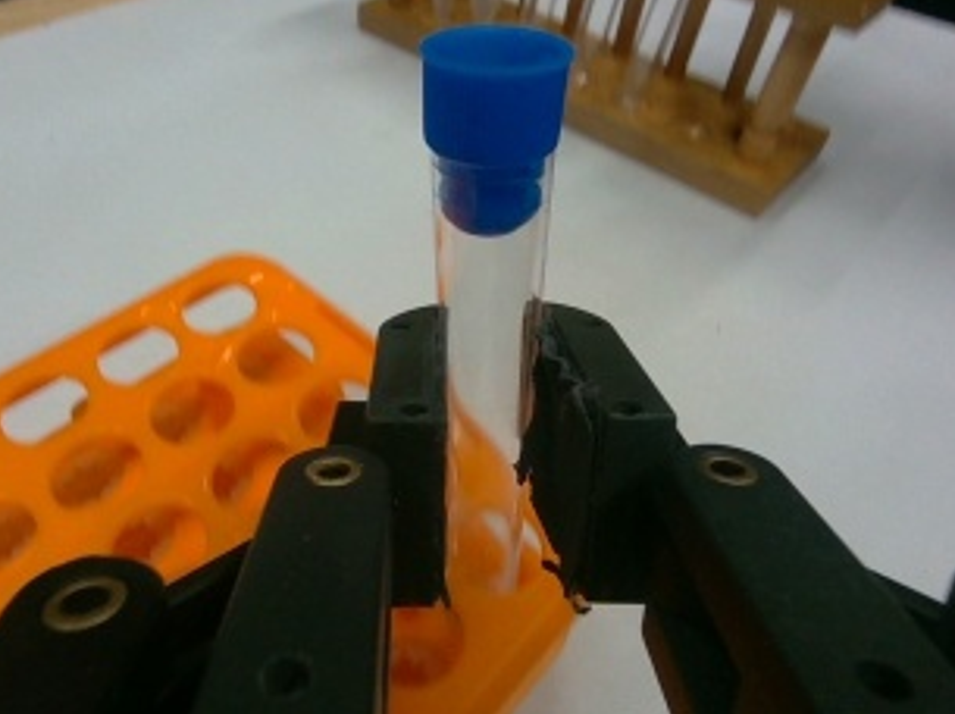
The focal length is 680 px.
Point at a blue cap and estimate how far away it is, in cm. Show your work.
Position in the image: (496, 92)
Edge pixels: (496, 26), (496, 176)
Size in pixels = 176 − 26 = 150 px
True size ≈ 1.5 cm
Depth = focal length × true size / size in pixels = 680 × 1.5 / 150 = 6.8 cm
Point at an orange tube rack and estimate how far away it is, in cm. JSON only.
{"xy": [76, 436], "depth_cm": 14.2}
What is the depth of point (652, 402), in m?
0.078
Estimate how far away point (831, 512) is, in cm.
19.3
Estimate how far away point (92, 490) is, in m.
0.136
